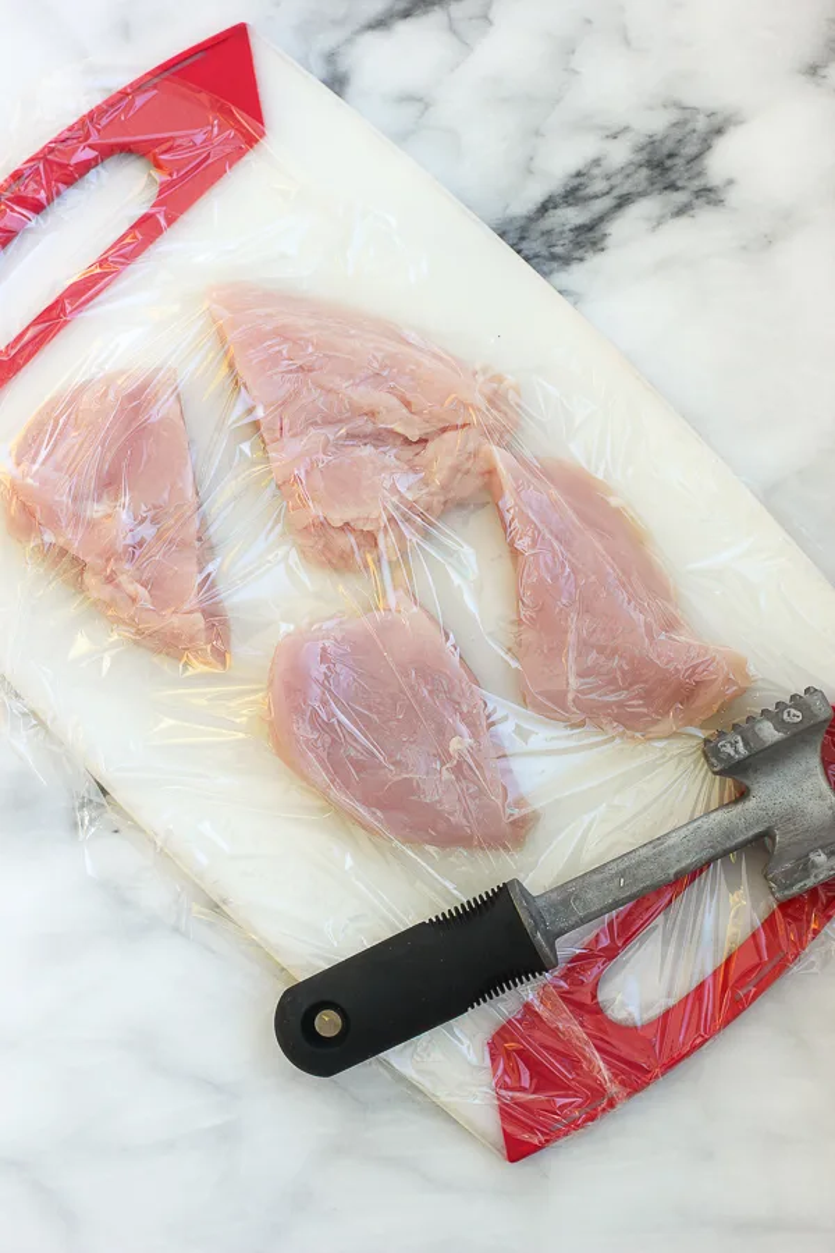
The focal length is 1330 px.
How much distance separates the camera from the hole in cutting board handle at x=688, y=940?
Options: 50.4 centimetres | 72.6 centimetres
50.4 centimetres
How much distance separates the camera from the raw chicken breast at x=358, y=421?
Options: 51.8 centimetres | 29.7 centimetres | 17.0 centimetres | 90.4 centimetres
51.8 centimetres
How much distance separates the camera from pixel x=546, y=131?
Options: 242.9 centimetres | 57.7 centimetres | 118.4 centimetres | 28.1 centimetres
57.7 centimetres
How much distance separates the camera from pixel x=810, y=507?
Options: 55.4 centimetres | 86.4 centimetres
55.4 centimetres
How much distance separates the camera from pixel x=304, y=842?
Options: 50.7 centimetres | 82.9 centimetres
50.7 centimetres
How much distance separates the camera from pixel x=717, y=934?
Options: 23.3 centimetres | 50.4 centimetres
50.4 centimetres
